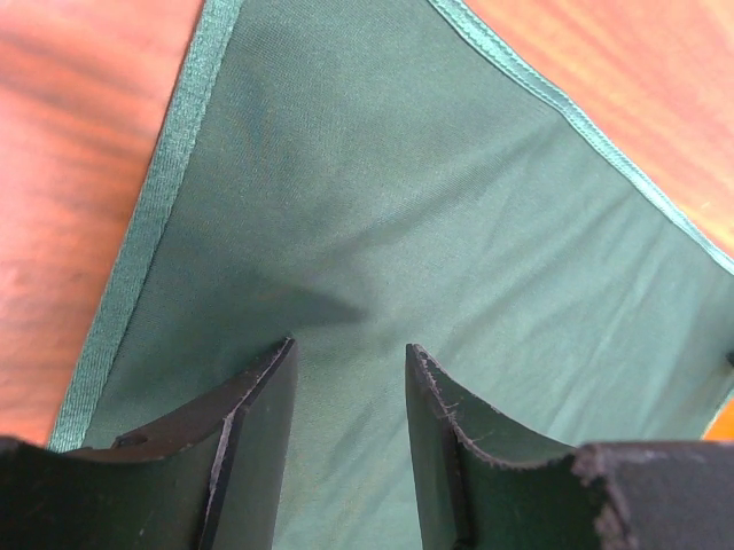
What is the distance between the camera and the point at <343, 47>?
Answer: Judging by eye, the point at <343, 47> is 124 millimetres from the camera.
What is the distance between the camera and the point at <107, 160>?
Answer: The distance between the camera and the point at <107, 160> comes out to 107 millimetres.
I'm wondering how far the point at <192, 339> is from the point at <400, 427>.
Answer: The point at <400, 427> and the point at <192, 339> are 101 millimetres apart.
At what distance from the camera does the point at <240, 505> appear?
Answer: The depth of the point at <240, 505> is 82 millimetres.
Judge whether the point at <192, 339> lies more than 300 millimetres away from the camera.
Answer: no
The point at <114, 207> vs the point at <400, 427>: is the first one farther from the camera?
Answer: no
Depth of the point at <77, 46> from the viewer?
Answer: The range from the camera to the point at <77, 46> is 97 millimetres.
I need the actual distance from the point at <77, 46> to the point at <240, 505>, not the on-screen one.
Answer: The actual distance between the point at <77, 46> and the point at <240, 505> is close to 103 millimetres.
